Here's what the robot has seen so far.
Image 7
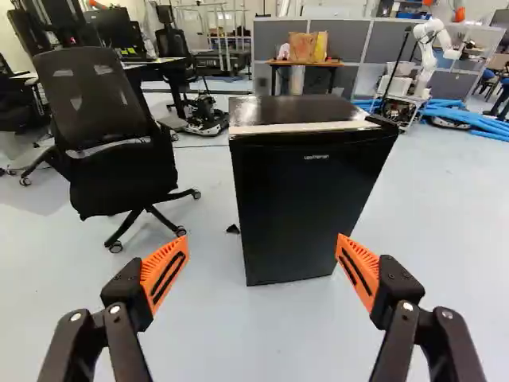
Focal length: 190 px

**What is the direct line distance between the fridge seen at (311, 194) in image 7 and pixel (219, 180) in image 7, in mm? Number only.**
1220

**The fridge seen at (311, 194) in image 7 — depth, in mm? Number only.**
603

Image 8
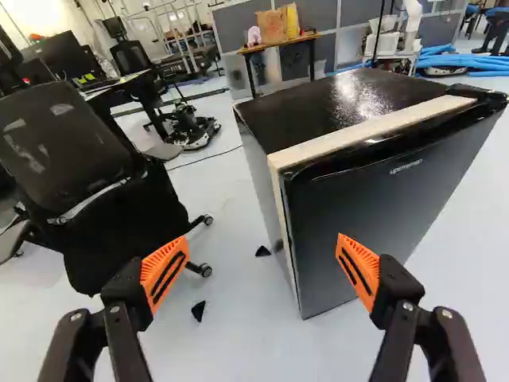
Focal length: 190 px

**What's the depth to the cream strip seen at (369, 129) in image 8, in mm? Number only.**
333

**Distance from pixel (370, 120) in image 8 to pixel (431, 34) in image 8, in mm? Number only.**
3725

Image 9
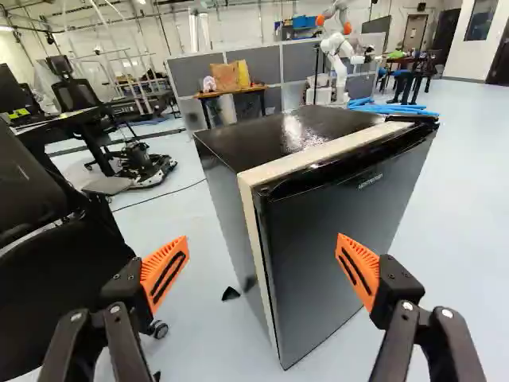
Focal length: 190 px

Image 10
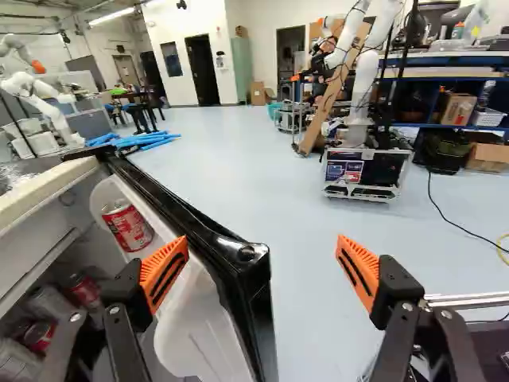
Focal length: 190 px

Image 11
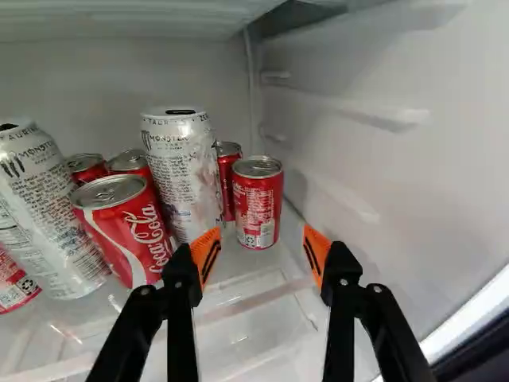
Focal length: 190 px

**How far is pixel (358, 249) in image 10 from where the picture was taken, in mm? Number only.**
151

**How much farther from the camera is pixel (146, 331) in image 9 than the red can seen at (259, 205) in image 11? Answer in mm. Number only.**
578

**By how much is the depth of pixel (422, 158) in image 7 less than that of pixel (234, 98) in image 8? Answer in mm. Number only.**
1408

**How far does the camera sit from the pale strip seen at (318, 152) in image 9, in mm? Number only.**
333

